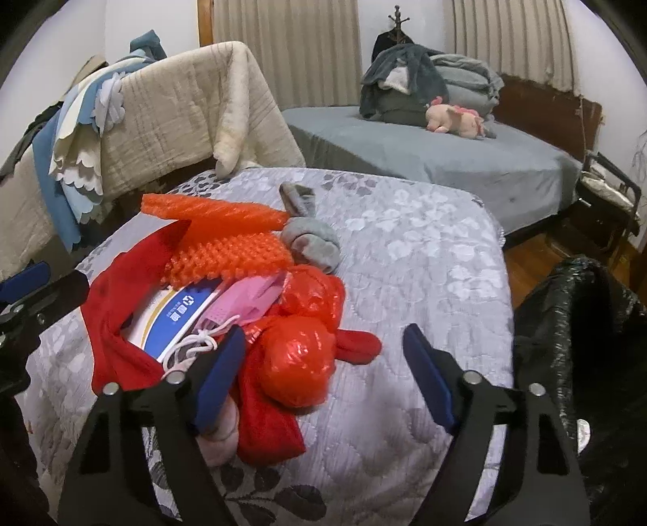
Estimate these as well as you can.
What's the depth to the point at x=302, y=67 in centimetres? ~184.6 cm
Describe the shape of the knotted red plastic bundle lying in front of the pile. Rounded, like a ball
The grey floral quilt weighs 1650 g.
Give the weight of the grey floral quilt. 1650 g
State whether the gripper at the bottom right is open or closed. Open
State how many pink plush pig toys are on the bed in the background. One
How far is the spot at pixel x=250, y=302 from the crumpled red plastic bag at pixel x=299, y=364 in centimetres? ~5.7 cm
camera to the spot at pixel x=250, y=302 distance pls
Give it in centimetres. ~14.5 cm
